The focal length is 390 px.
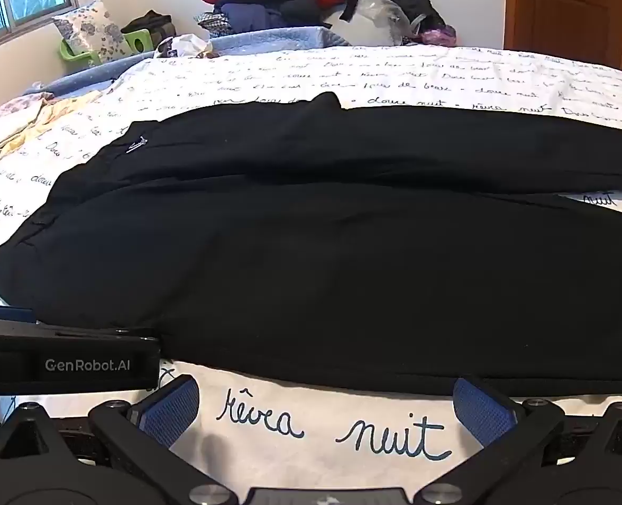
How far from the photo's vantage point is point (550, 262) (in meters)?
0.196

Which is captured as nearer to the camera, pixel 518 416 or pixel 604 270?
pixel 518 416

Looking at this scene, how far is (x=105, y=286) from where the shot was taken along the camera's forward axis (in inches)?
9.28

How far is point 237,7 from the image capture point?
5.519 ft

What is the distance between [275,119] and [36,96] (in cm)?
117.7

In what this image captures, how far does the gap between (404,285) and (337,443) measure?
0.090 meters

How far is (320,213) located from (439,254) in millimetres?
84

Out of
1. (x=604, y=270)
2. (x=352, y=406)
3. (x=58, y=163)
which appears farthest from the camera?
(x=58, y=163)

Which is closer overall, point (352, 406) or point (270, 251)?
point (352, 406)

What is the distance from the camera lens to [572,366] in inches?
5.68

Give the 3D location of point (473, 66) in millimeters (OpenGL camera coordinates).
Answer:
(253, 302, -538)

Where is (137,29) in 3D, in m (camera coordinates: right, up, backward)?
(-1.250, 1.621, -2.283)

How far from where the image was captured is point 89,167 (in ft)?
1.319

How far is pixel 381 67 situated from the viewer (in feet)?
1.815

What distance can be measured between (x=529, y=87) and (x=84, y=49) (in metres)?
2.486

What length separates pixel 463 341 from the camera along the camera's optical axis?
0.167 m

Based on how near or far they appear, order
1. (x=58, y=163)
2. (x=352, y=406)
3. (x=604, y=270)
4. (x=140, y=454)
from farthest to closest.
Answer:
(x=58, y=163) > (x=604, y=270) > (x=352, y=406) > (x=140, y=454)

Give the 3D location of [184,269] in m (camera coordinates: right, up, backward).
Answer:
(-0.079, -0.010, -0.234)

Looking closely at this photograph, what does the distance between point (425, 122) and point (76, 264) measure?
1.068ft

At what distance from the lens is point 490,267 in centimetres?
20.0

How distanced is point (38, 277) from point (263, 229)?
0.191 m

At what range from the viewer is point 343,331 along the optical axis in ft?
0.599

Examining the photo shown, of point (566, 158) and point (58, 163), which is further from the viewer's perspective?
point (58, 163)
